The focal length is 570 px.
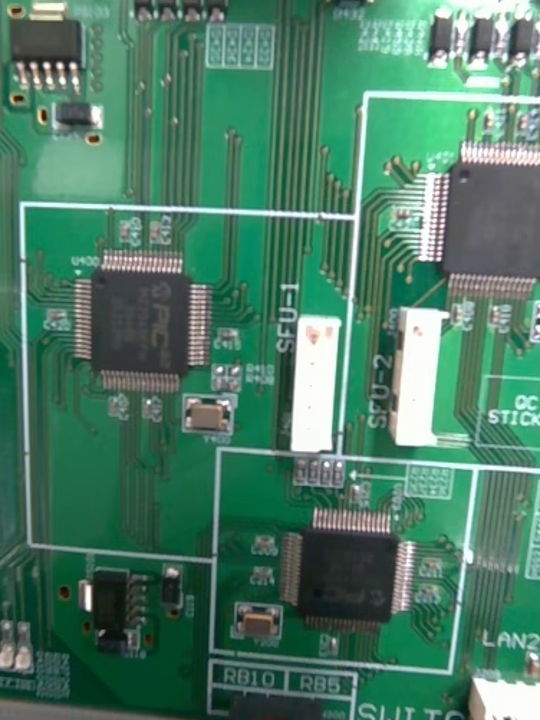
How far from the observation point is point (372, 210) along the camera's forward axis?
0.054 meters

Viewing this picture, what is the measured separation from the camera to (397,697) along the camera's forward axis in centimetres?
6.1

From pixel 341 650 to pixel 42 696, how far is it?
0.116ft

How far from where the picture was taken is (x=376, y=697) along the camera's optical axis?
2.39 inches

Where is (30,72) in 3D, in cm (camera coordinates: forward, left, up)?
(5.4, 2.3, 2.7)

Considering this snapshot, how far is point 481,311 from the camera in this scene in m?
0.054

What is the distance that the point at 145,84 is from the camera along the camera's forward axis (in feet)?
0.176

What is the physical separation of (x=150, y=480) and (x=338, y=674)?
0.098 ft

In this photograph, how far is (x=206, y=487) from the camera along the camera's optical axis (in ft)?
0.193

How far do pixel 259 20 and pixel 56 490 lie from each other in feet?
0.166

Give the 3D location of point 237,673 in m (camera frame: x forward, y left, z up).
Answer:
(0.061, 0.004, -0.035)

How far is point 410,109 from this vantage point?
52 millimetres

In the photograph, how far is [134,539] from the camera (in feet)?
0.197

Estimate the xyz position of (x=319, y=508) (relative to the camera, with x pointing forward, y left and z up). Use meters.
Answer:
(0.058, -0.005, -0.015)

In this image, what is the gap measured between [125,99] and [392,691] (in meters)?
0.067

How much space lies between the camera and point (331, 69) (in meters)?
0.052

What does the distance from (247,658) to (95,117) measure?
0.059 m
